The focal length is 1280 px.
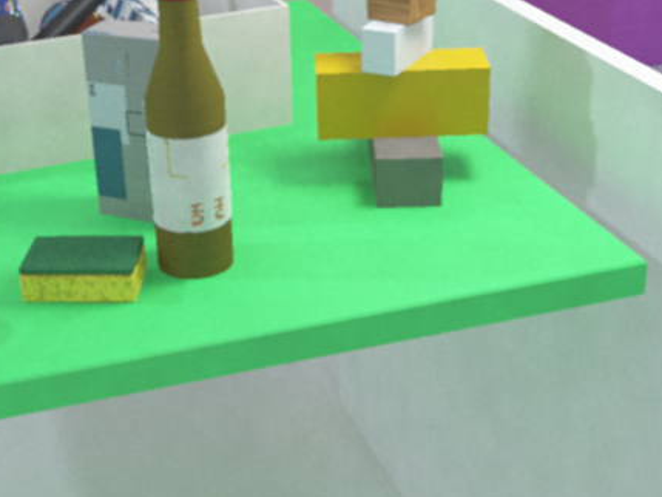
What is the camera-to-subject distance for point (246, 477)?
1802 mm

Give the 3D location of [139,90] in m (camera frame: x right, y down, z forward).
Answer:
(-0.153, -0.126, 1.011)

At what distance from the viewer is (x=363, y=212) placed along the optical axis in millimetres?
1076

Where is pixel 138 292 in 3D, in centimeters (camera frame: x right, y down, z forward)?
(-14.4, 3.3, 95.0)

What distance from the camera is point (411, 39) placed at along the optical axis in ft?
3.542

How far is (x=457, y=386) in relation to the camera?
1508 millimetres

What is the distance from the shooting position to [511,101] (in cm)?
124.8

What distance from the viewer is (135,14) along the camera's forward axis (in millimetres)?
1304

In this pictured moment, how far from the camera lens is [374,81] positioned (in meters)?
1.079

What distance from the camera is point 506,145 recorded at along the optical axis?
1.275 m

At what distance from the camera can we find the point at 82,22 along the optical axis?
1251mm

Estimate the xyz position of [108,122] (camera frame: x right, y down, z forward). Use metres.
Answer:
(-0.182, -0.103, 1.037)
